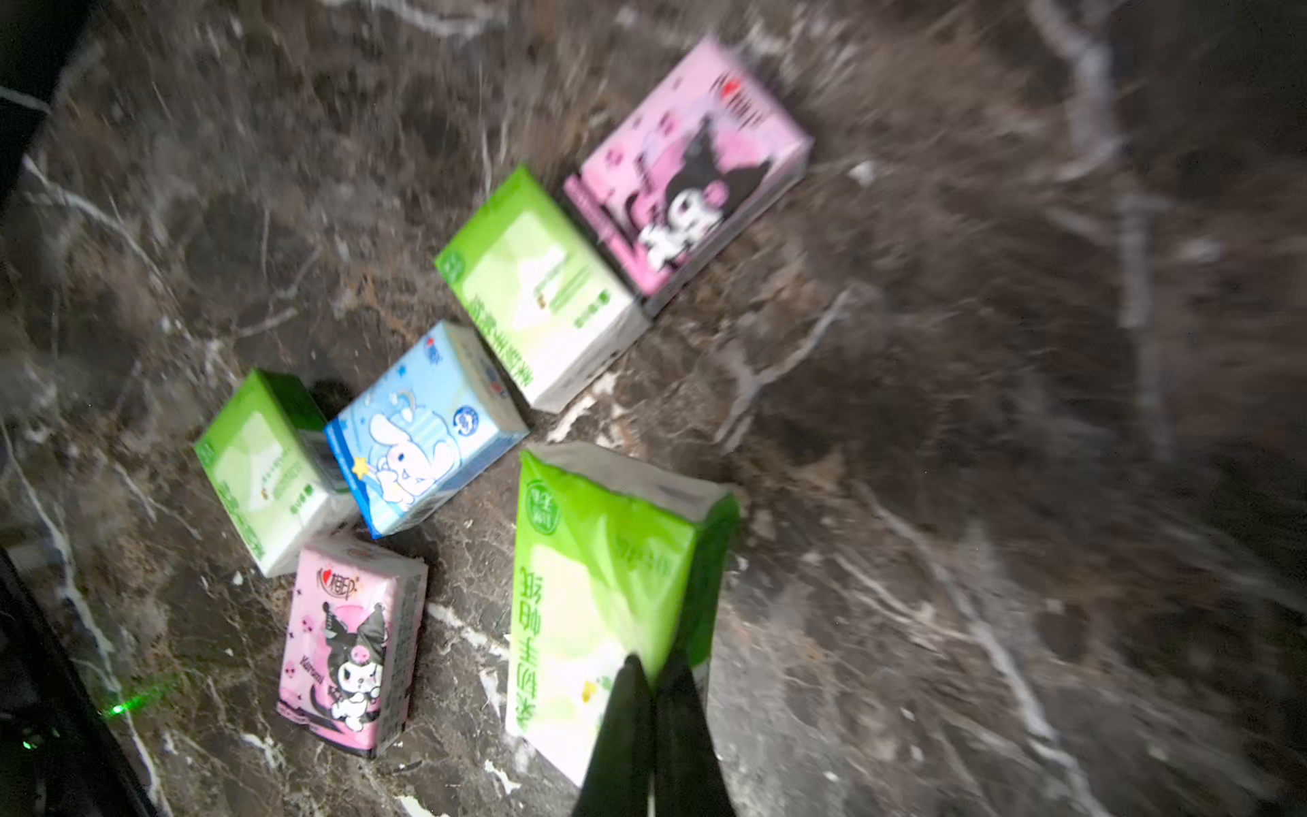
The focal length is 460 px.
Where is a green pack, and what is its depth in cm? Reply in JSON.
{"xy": [623, 529], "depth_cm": 9.5}
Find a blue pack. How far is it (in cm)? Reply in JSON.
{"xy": [433, 421], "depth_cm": 18.1}
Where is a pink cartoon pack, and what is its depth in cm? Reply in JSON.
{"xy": [710, 148], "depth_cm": 15.4}
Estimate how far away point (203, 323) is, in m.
0.257
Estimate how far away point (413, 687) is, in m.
0.213
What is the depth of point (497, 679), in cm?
20.2
